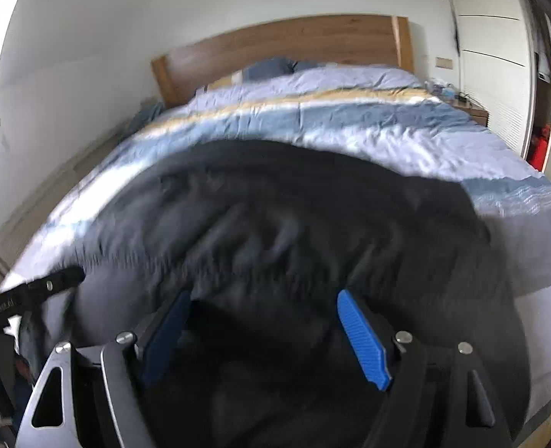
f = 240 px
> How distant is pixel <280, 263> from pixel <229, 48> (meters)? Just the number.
1.696
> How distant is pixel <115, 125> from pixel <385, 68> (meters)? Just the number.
2.028
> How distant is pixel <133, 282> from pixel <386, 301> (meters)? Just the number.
0.154
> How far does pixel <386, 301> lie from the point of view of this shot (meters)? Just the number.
0.114
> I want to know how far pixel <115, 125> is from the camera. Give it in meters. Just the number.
1.500
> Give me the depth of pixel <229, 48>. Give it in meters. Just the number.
1.257
